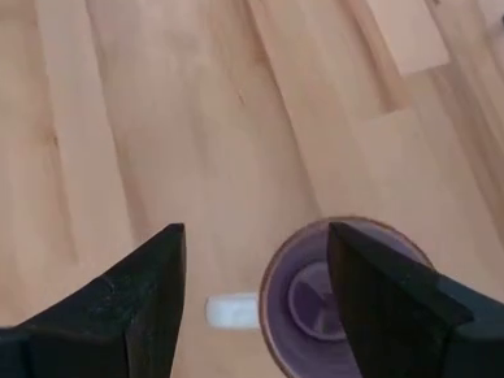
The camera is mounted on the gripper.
In the wrist-mounted camera's frame, is an up or a down shift needed to point at the pale handle? Answer in a sentence.
Answer: It's down.
So is the mug left of the fingers, or right of them? Answer in a sentence.
Answer: That's right.
How far does the hand need to go straight ahead to be even with the pale handle in centimetres? Tell me briefly.
Answer: 8.3 cm more.
Teleop question: on the wrist feed, do I drive up or down to aim at the mug? Tell me briefly.
Answer: Down, in the camera frame.
Measured only along the gripper's pointing direction, how far away from the fingertips is the mug in centimetres? Tell me briefly.
Answer: Still 6.0 cm.
teleop check: sideways distance from claw to the pale handle in centimetres? Tell me briefly.
Answer: 0.5 cm to the left, roughly.
